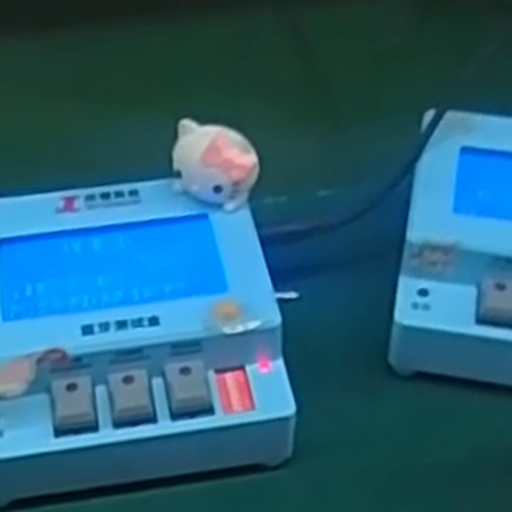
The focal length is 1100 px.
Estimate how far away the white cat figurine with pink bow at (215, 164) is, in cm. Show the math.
Edge pixels: (225, 125), (225, 210)
Real size ≈ 2.9 cm
Size in pixels = 210 − 125 = 85 px
Distance = focal length × real size / size in pixels = 1100 × 2.9 / 85 = 37.5 cm
